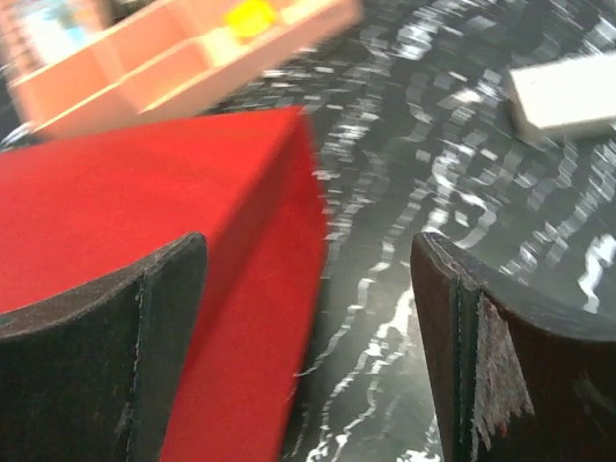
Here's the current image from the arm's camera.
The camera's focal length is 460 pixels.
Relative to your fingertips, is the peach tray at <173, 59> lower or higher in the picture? Higher.
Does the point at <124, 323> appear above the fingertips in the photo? No.
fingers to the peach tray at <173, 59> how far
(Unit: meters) About 0.360 m.
